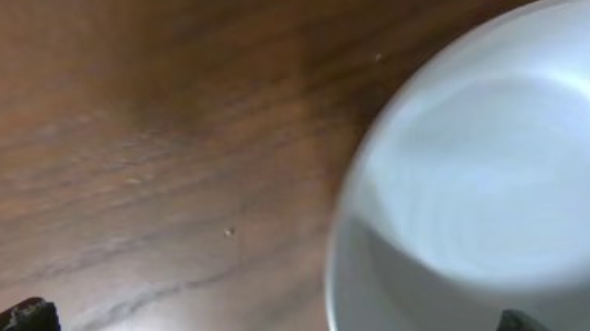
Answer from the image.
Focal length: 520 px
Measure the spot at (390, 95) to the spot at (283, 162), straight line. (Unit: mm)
38 mm.
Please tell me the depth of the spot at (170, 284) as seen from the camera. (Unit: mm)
161 mm.
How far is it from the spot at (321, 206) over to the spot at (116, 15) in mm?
84 mm.
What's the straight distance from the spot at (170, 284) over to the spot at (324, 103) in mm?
74 mm.
